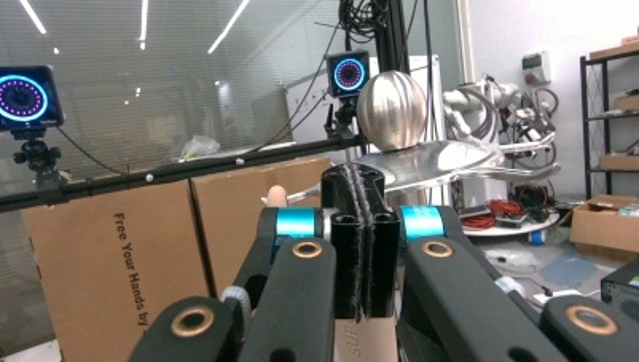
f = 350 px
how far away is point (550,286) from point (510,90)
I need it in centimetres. 155.4
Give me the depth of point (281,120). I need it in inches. 107.6
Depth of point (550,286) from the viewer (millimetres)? 1882
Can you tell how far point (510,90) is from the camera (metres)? 2.722
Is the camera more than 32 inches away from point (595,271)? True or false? true
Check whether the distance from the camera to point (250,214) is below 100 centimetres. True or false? false
